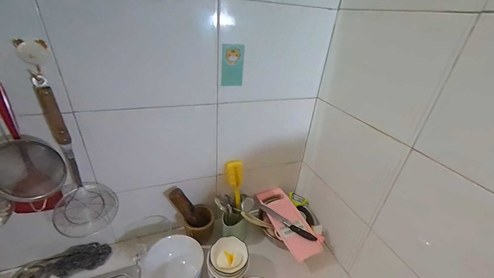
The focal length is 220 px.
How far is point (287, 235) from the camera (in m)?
0.74
